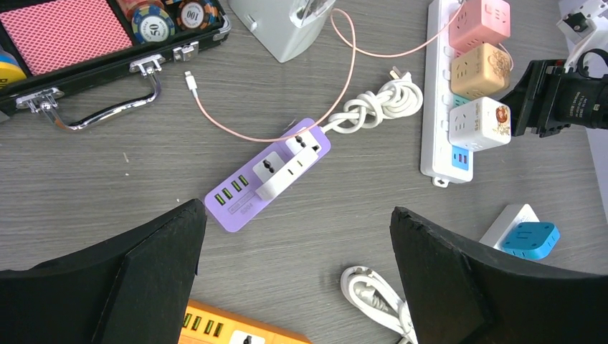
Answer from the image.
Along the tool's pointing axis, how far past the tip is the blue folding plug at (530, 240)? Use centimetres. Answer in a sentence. Measured along the approach axis, the fingertips are short of the blue folding plug at (530, 240) by 11.9 centimetres.
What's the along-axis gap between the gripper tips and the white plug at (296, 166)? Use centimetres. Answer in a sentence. Along where the gripper points, the separation between its tips and the white plug at (296, 166) is 10.9 centimetres.
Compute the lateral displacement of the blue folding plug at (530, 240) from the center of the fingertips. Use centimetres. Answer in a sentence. The sideways correction needed to align the end effector with the blue folding plug at (530, 240) is 31.9 centimetres to the right.
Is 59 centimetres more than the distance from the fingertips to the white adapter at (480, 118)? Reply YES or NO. YES.
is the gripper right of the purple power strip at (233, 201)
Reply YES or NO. YES.
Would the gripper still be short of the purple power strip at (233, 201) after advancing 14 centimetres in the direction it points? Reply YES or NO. NO.
